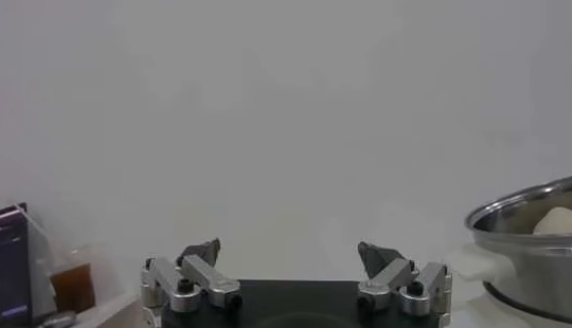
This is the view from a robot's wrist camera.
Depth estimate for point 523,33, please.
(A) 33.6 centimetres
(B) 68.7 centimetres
B
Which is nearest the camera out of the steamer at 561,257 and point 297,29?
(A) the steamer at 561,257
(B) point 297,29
A
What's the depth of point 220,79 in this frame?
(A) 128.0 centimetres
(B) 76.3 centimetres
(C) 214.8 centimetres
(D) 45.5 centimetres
B
